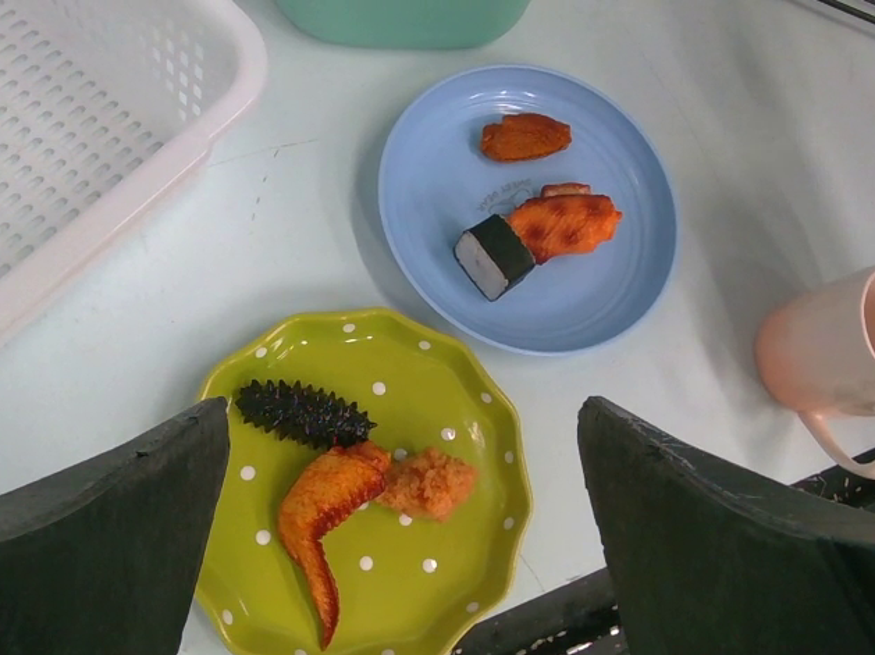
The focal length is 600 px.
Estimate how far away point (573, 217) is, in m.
0.367
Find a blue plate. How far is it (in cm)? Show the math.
Position in the image: (587, 295)
Edge pixels: (417, 98), (637, 319)
Apparent size = √((637 − 417)² + (319 − 98)²) = 312 px
Actual size ≈ 19.8 cm
Distance = focal length × actual size ÷ apparent size = 600 × 19.8 ÷ 312 = 38.1 cm
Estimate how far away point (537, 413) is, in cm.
36.9
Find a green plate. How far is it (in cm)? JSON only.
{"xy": [362, 353], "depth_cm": 34.8}
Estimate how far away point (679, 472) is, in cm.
9.5
